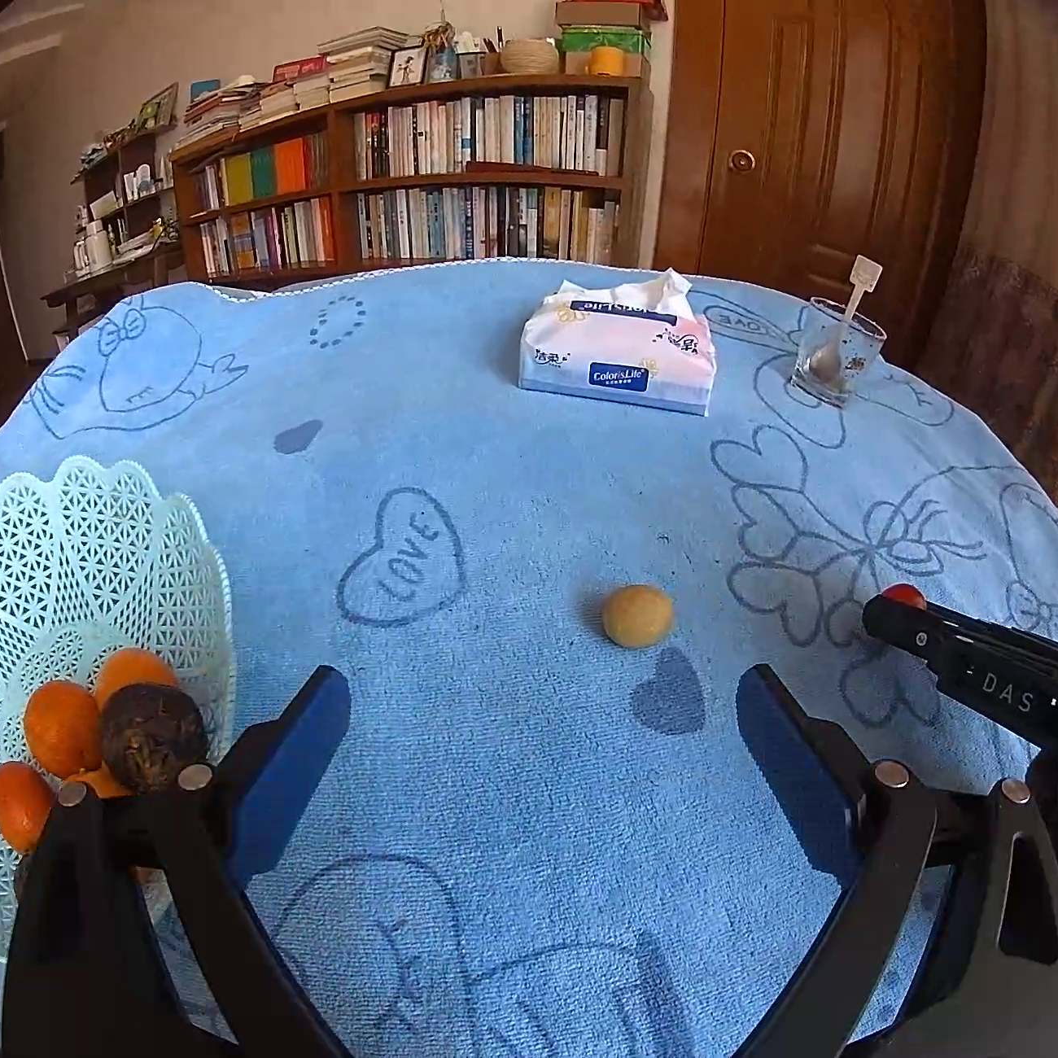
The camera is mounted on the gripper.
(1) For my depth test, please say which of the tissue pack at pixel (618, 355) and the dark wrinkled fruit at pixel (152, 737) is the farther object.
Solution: The tissue pack.
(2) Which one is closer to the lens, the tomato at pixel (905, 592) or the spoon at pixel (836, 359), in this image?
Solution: The tomato.
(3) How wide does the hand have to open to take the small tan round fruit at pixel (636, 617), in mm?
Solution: Around 29 millimeters.
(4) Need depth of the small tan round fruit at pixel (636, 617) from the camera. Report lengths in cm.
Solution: Around 18.7 centimeters.
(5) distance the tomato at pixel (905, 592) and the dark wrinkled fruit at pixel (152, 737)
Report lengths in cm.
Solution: Around 29.4 centimeters.
